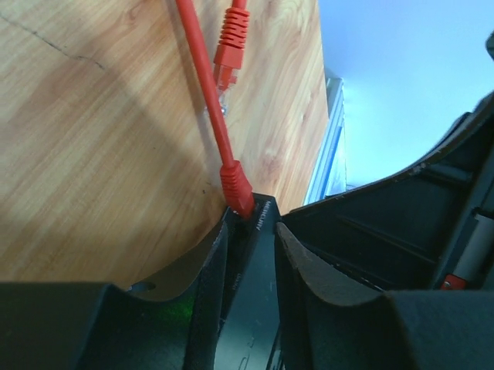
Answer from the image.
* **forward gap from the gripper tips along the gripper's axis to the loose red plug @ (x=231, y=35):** 1.6 inches
